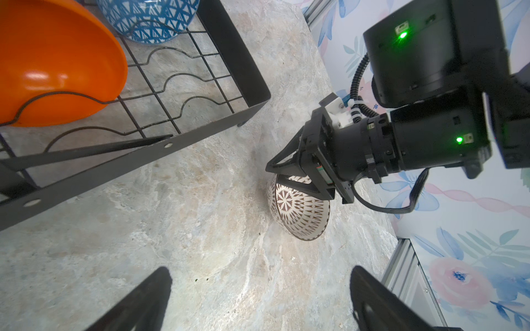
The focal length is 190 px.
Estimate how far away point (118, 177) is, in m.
0.20
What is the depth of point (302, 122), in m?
0.41
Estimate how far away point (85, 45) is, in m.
0.15
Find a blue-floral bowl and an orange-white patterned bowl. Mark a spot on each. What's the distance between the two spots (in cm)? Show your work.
Blue-floral bowl: at (150, 21), depth ≈ 24.2 cm
Orange-white patterned bowl: at (301, 213), depth ≈ 30.3 cm
Difference in the image plane ≈ 32.5 cm
Depth difference = 30.3 − 24.2 = 6.1 cm
Distance = √(difference in the image plane² + depth difference²) = √(32.5² + 6.1²) = 33.1 cm
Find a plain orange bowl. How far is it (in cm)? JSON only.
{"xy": [61, 52], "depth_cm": 15.4}
